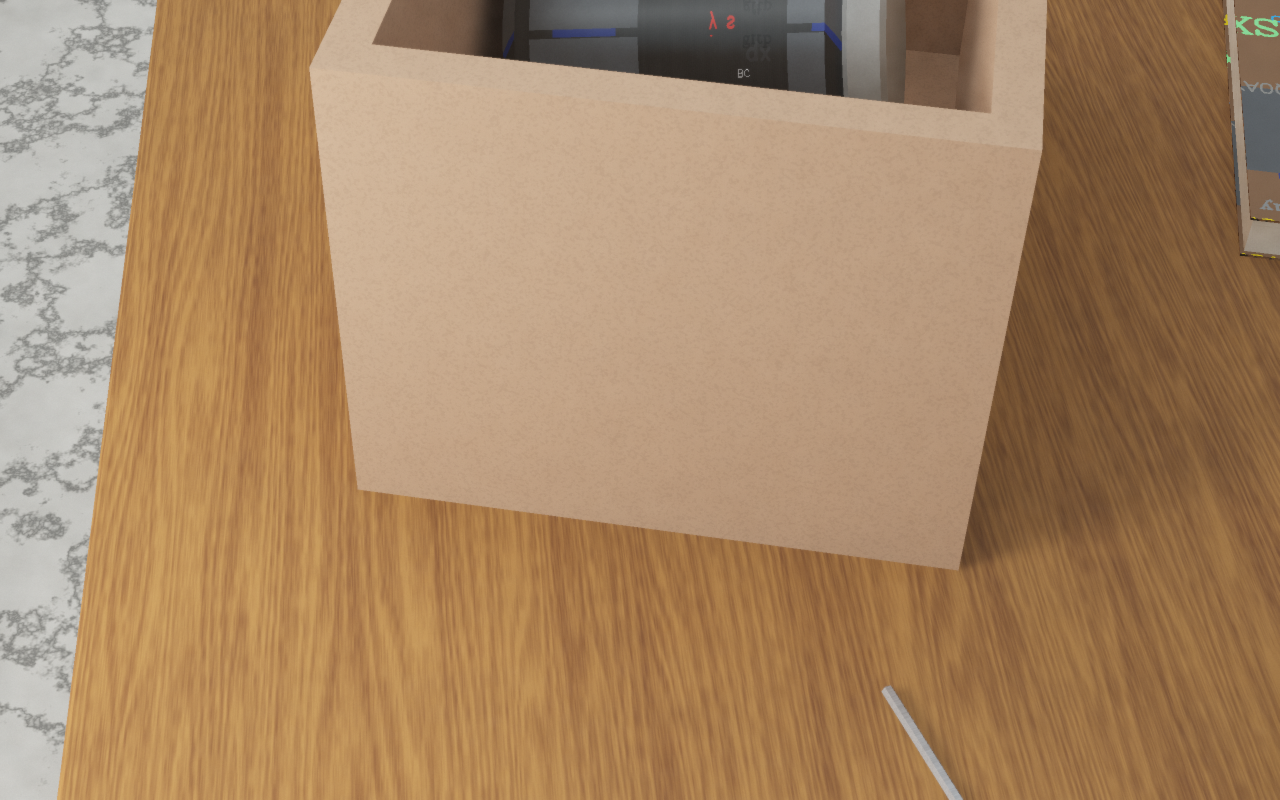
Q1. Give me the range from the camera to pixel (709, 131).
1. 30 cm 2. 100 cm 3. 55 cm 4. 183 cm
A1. 3

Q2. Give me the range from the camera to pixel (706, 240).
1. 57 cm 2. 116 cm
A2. 1

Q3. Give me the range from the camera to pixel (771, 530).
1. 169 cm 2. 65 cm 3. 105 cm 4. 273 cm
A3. 2

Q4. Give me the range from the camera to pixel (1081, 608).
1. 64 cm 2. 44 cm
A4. 1

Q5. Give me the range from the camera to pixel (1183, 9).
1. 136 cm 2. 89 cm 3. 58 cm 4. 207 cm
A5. 2

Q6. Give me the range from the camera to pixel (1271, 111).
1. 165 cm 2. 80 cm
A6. 2

